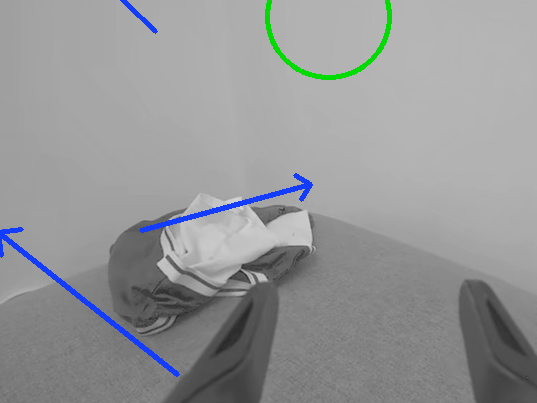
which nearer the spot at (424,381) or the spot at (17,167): the spot at (424,381)
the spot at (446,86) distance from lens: 55 cm
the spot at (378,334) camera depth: 36 cm
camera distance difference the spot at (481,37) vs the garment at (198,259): 7 cm
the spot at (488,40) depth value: 49 cm
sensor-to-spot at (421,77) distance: 58 cm
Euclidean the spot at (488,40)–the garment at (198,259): 41 cm
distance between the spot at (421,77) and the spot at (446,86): 4 cm
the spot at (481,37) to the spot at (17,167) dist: 74 cm
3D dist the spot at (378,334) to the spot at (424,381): 6 cm
